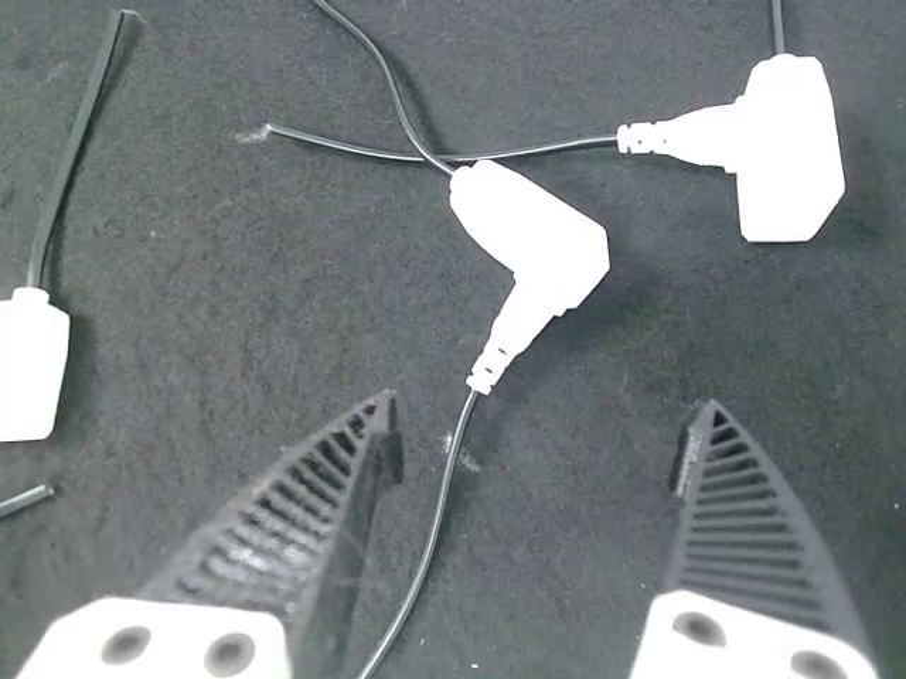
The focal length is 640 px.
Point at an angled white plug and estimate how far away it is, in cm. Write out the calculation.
Location: (772, 137)
Opposite edges: (720, 107), (782, 240)
Size in pixels = sqrt((782 - 720)^2 + (240 - 107)^2) = 147 px
True size: about 4.5 cm
Depth = focal length * true size / size in pixels = 640 * 4.5 / 147 = 19.6 cm
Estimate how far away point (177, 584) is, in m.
0.09
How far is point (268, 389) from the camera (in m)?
0.22
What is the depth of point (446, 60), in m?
0.25
